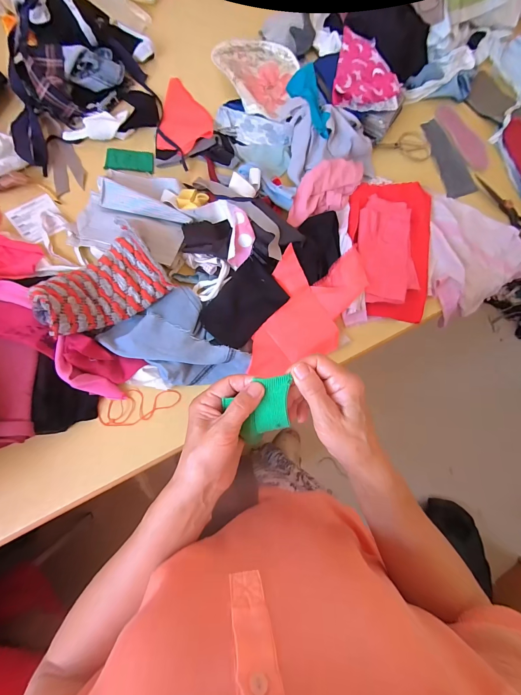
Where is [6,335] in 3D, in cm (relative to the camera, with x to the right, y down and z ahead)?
(-42.7, -2.0, 51.0)

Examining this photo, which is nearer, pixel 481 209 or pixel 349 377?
pixel 349 377

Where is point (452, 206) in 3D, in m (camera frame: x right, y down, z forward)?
(0.477, -0.350, 0.755)

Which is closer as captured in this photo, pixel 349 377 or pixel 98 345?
pixel 349 377

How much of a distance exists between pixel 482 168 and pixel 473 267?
295 mm

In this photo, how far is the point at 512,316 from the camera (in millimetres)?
1319

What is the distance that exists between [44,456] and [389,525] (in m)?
0.737

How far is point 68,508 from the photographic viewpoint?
54.8 cm

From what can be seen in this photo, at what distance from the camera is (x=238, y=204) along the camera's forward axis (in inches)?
24.78

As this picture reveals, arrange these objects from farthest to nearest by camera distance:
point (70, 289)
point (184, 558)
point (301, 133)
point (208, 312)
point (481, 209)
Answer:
point (481, 209), point (301, 133), point (208, 312), point (70, 289), point (184, 558)

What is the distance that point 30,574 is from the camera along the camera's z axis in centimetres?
64.5

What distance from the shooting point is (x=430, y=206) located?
2.403ft

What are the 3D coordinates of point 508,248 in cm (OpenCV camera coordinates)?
(60.6, -24.3, 74.3)

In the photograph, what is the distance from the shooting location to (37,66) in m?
0.612

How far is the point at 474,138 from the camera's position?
0.817 metres

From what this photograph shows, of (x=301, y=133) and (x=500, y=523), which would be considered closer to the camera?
(x=301, y=133)

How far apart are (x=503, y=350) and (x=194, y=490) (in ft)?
5.122

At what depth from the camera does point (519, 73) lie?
0.850 metres

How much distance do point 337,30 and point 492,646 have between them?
115.7 centimetres

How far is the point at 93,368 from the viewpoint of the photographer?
0.555 metres

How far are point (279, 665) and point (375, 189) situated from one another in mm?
840

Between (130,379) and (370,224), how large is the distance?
0.618 metres

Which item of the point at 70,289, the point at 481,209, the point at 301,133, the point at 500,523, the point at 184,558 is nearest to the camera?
the point at 184,558
